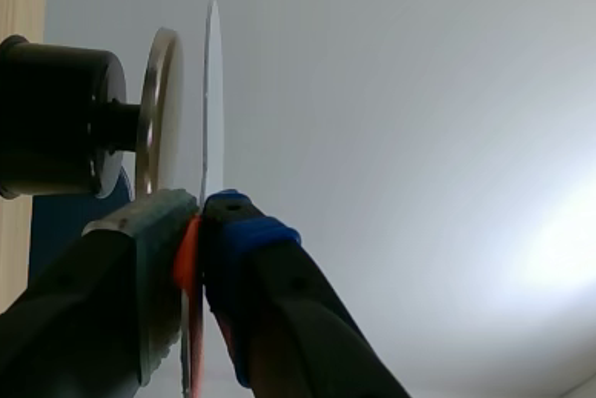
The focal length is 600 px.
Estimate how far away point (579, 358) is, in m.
2.341
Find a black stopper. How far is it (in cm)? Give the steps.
Pixel: (57, 122)
Endpoints: (50, 193), (66, 48)
Size in the image = √((66 - 50)² + (193 - 48)²) = 146 px
Real size ≈ 3.4 cm
Depth = focal length × real size / size in the image = 600 × 3.4 / 146 = 14.0 cm
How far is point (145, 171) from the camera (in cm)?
13.0
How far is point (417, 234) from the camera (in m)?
1.687
